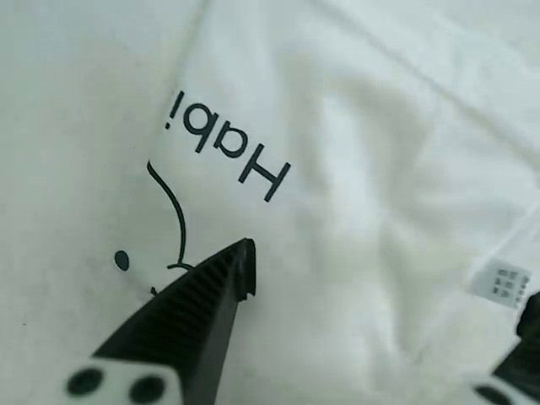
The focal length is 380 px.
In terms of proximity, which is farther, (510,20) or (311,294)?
(311,294)

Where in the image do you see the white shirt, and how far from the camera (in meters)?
(380,169), 0.163 meters

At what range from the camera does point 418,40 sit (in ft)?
0.499

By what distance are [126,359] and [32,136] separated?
18.5 cm

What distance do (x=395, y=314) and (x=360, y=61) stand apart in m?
0.111

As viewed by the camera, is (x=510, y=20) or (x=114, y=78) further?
(x=114, y=78)

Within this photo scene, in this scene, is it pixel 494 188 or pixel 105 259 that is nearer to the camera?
pixel 494 188

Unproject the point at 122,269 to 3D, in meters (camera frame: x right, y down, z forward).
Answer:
(-0.085, 0.036, 0.209)

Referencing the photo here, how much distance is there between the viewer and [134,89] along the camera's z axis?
191mm

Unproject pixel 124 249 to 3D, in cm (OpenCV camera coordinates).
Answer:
(-8.4, 2.5, 20.7)

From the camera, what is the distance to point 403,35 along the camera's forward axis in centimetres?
15.3

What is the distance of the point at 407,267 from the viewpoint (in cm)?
16.4

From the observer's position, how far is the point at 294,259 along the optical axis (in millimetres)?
177

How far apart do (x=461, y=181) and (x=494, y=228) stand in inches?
0.88

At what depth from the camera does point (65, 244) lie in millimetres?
219

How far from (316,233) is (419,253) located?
0.044 m

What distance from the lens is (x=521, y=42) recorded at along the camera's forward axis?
0.467 ft

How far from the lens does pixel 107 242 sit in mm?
210
